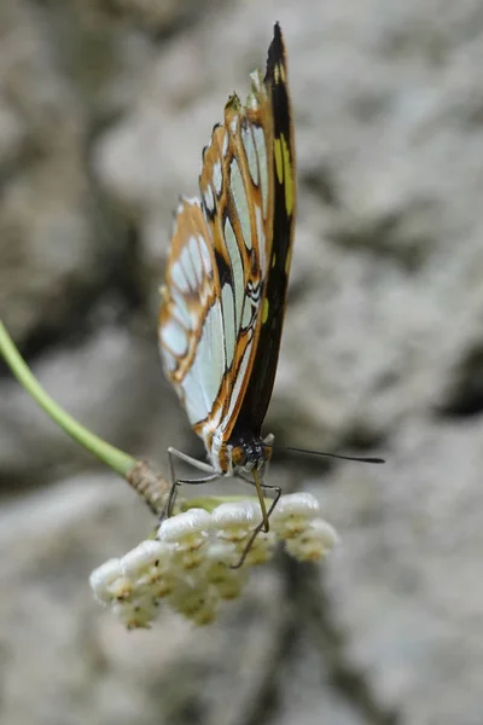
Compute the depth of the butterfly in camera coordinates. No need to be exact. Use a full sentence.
The butterfly sits 132 mm from the camera.

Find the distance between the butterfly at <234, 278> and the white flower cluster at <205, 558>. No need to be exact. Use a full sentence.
The Euclidean distance from the butterfly at <234, 278> to the white flower cluster at <205, 558> measures 32 mm.

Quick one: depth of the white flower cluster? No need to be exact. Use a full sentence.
In this image, the depth of the white flower cluster is roughly 136 mm.

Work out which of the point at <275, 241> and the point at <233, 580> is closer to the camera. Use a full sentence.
Between the point at <275, 241> and the point at <233, 580>, the lens is nearest to the point at <275, 241>.

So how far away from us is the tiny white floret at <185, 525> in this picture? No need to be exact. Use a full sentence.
The tiny white floret at <185, 525> has a depth from the camera of 129 mm.

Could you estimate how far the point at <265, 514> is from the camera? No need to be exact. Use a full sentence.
The camera depth at the point at <265, 514> is 133 mm.

